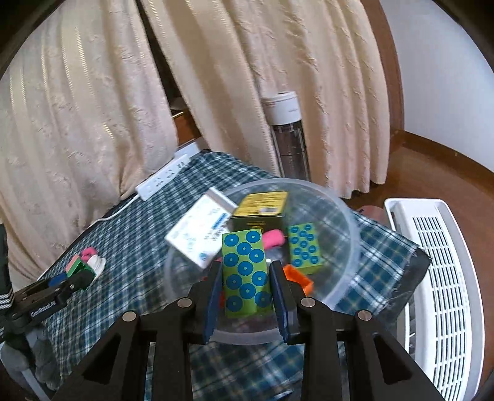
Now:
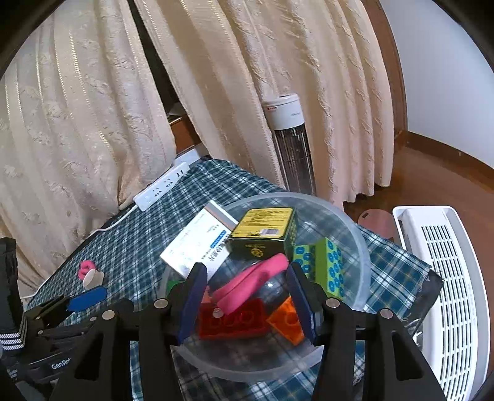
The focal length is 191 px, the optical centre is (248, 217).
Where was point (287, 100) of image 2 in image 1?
[285, 97]
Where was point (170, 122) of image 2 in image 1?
[172, 115]
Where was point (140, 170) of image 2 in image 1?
[143, 160]
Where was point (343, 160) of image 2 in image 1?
[339, 157]
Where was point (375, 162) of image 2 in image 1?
[371, 159]
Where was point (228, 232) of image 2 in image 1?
[228, 214]
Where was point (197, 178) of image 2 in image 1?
[197, 169]
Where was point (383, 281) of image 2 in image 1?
[372, 255]
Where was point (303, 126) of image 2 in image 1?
[300, 122]
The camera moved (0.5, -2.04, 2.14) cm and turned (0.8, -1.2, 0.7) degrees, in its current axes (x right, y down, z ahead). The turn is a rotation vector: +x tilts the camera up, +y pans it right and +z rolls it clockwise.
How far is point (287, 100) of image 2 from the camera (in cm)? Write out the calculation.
Same point in image 1: (285, 97)
Lens distortion: too large to triangulate
Depth by eye ≈ 47.6 cm
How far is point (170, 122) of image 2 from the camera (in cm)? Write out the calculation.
Same point in image 1: (172, 115)
Lens distortion: too large to triangulate
Depth by eye ≈ 51.3 cm
